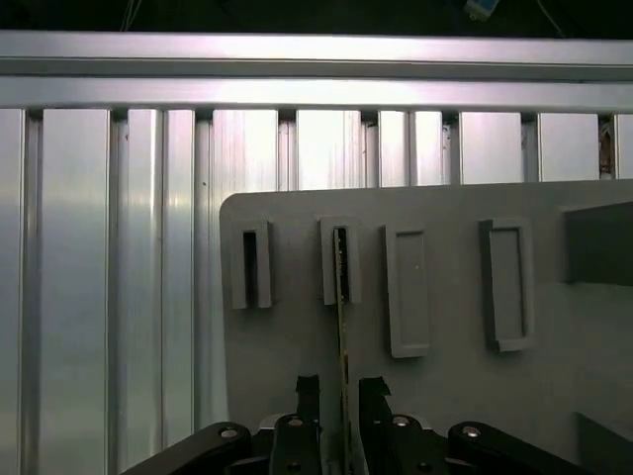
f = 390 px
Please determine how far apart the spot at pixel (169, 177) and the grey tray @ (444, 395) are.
~16.4 cm
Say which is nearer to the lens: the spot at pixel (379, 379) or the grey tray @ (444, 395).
That's the spot at pixel (379, 379).
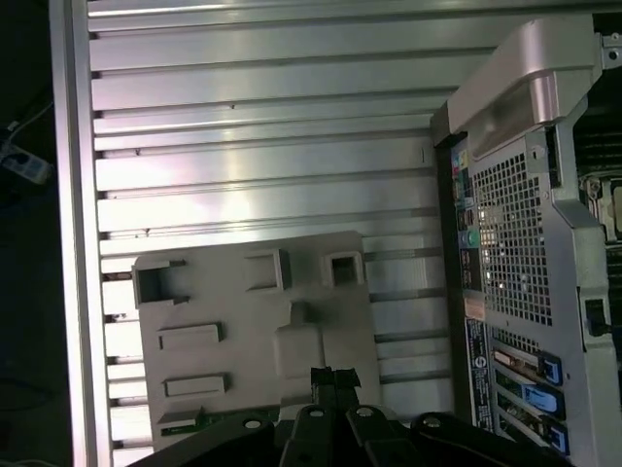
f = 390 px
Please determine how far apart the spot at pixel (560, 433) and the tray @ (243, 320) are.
~25.4 cm
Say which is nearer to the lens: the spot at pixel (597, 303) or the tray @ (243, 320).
That's the spot at pixel (597, 303).
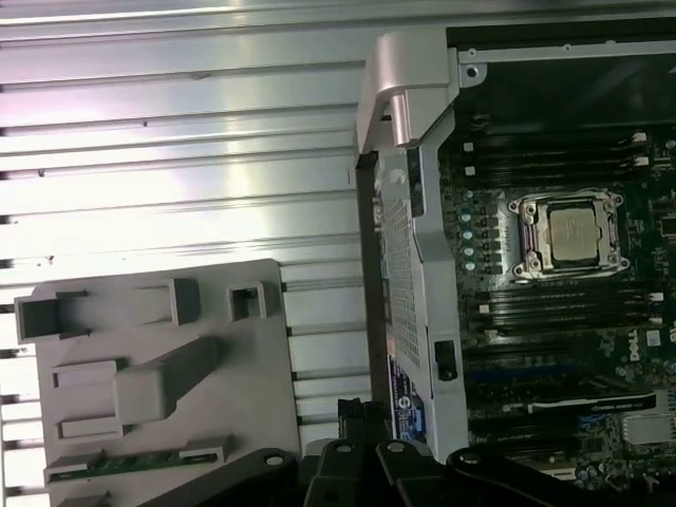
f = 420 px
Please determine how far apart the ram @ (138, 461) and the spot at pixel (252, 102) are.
~32.5 cm
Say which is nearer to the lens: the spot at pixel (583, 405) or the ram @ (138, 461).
That's the spot at pixel (583, 405).
